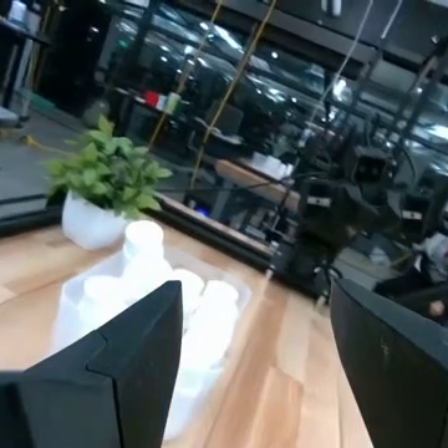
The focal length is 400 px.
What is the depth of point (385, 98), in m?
3.22
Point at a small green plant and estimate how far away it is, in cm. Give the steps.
Location: (110, 173)
Edges: (76, 154), (149, 208)
Size in the image = √((149 − 76)² + (208 − 154)²) = 91 px
Actual size ≈ 10.9 cm
Depth = focal length × actual size / size in the image = 400 × 10.9 / 91 = 47.9 cm
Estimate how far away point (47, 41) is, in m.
4.39
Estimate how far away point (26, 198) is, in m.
2.80
